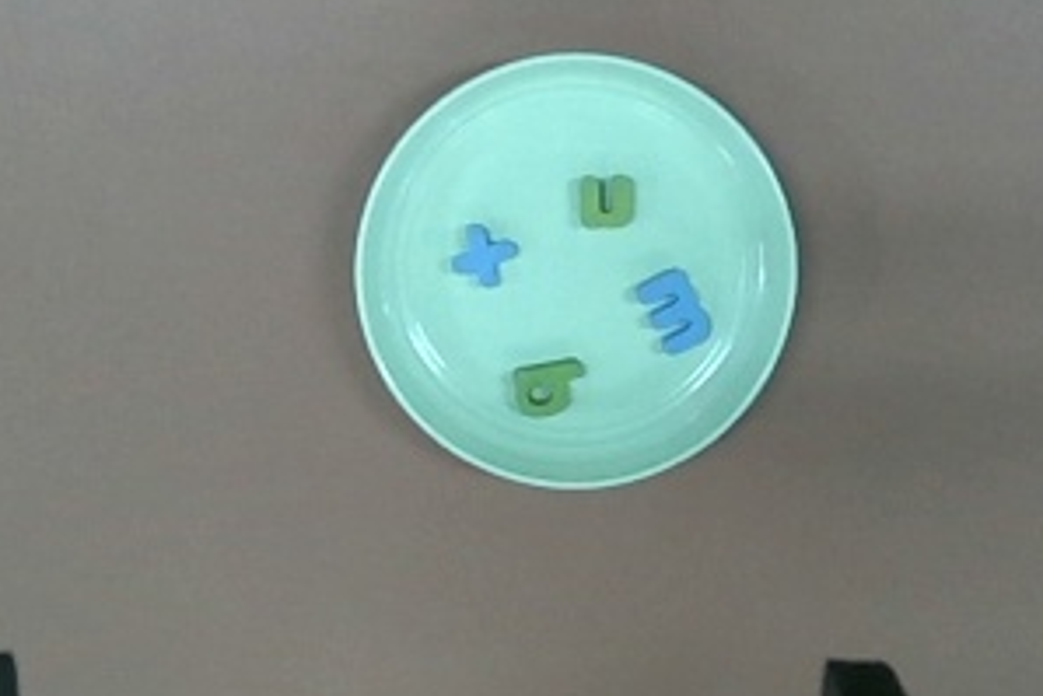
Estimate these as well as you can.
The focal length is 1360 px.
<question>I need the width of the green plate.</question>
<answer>Somewhere near 19.9 cm.</answer>
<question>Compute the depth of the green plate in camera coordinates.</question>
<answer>The green plate sits about 63.5 cm away.</answer>
